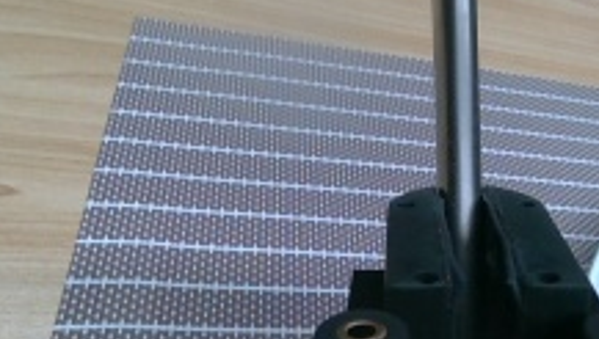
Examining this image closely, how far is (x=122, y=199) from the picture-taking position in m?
0.181

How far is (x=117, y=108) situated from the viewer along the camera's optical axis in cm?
20.5

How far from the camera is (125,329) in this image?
0.507ft

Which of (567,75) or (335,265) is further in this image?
(567,75)

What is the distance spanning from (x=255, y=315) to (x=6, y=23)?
0.138m

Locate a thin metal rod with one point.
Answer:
[451, 42]

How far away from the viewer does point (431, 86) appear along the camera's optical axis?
23.9 cm

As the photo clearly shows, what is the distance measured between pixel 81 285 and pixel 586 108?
0.206 metres

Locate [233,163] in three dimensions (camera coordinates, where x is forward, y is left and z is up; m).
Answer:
(0.196, 0.020, 0.001)

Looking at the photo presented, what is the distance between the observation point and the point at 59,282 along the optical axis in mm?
162

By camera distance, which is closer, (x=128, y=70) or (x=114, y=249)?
(x=114, y=249)

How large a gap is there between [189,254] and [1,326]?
0.046m

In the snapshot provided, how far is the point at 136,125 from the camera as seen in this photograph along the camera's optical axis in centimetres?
20.1

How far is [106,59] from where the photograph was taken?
0.723 feet

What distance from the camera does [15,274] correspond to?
0.162 metres

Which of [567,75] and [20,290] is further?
[567,75]

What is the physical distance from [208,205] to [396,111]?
3.22 inches

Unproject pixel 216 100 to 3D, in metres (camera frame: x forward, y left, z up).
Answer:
(0.215, 0.027, 0.023)

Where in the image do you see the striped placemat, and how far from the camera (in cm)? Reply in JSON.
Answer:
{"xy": [230, 194], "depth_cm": 18.8}
